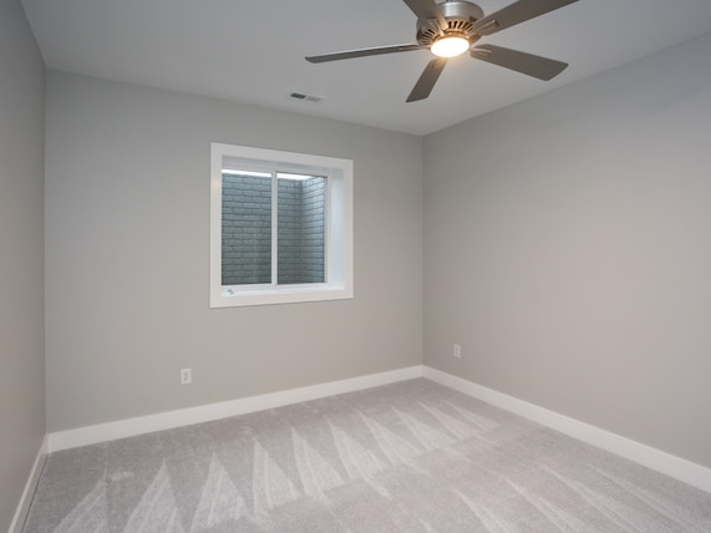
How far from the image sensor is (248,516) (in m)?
2.08

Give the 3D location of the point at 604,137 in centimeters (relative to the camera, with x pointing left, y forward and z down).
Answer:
(-165, 278, -85)

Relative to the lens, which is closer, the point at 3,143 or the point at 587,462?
the point at 3,143

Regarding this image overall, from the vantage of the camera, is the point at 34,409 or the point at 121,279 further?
the point at 121,279

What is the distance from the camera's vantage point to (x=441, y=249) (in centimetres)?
416

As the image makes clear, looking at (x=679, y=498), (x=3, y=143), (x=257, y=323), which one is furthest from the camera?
(x=257, y=323)

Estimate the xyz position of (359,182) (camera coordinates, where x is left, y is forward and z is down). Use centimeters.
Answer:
(-4, 400, -80)

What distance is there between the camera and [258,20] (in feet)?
7.19

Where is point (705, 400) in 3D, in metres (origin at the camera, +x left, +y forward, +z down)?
(-1.95, 2.33, 0.74)

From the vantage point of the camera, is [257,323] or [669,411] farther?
[257,323]

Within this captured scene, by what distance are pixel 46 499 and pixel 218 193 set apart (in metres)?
2.16

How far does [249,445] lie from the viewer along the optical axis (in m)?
2.84

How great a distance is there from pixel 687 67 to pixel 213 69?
9.32 feet

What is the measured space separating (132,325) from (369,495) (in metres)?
2.00

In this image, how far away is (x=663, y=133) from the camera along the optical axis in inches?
97.9

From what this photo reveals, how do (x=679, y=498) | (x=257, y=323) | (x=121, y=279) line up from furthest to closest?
(x=257, y=323)
(x=121, y=279)
(x=679, y=498)

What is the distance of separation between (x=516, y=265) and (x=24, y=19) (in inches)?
136

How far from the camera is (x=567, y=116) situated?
3.00 m

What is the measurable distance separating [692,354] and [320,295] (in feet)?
8.73

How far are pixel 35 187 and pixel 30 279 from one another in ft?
1.82

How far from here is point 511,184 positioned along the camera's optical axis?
3.44 m

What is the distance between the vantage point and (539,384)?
3228mm

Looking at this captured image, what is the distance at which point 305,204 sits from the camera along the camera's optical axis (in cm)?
413
